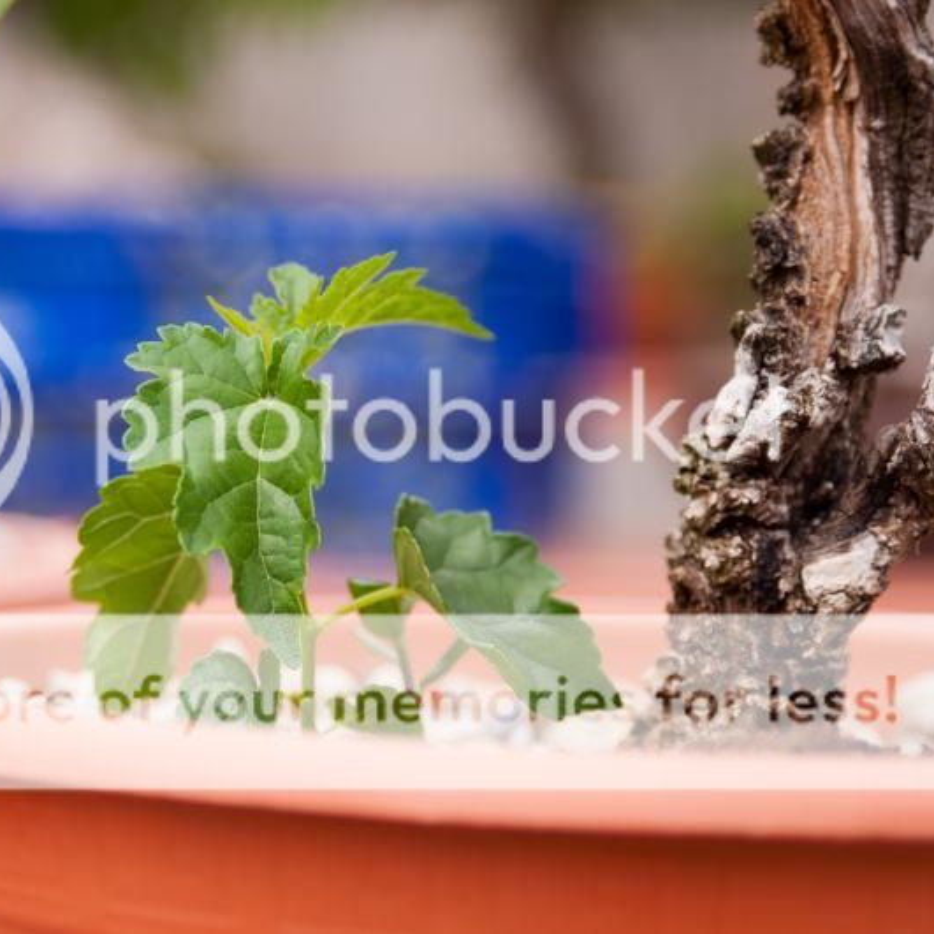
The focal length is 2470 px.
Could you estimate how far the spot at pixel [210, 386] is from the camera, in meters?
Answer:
0.382 meters
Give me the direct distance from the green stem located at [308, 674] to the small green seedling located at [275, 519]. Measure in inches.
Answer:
1.2 inches
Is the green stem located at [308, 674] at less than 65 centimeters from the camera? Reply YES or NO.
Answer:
YES
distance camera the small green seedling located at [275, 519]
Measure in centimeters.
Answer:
37.8 centimeters
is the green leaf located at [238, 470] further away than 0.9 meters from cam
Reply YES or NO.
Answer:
NO
